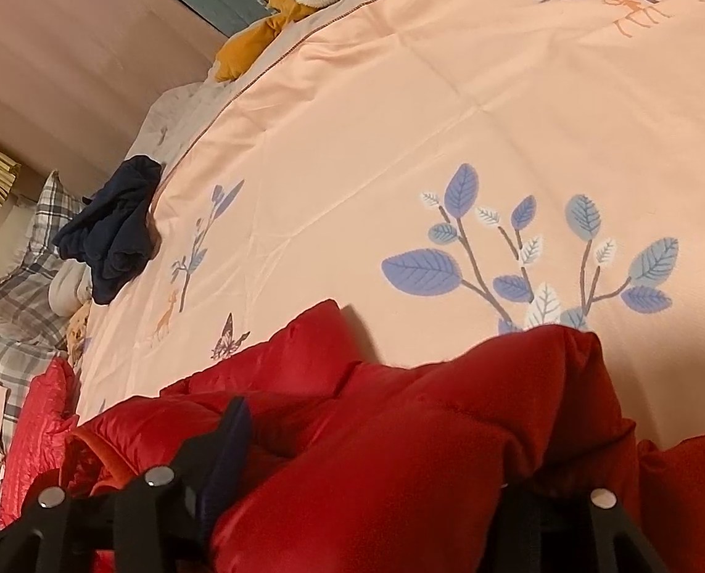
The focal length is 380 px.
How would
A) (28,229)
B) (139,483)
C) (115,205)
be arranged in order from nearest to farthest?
(139,483), (115,205), (28,229)

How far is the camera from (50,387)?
59.9 cm

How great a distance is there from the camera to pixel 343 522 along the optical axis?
0.059m

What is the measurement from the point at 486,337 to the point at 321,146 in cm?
29.3

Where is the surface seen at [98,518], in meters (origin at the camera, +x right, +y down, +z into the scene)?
(-0.057, 0.052, 0.060)

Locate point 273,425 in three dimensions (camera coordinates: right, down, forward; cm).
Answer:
(-2.9, 5.2, 13.2)

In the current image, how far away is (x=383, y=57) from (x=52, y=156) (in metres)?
1.565

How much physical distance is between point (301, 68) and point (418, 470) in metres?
0.521

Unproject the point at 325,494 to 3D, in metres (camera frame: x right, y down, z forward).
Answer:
(-0.005, 0.041, 0.066)

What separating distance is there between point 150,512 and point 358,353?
0.520 ft

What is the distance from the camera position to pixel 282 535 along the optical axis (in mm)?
60

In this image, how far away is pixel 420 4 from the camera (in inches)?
14.92

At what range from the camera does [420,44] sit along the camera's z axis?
0.357m

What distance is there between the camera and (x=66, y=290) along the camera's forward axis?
80.8 cm

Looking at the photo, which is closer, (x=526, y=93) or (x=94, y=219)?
(x=526, y=93)

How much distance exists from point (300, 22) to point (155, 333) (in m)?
0.555

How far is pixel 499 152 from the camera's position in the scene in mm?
218

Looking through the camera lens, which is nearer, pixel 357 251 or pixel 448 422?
pixel 448 422

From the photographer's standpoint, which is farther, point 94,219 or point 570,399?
point 94,219

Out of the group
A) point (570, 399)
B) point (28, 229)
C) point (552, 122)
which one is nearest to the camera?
point (570, 399)

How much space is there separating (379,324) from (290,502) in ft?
0.507

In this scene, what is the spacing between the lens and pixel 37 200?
129.5 cm

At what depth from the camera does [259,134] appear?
0.525 metres
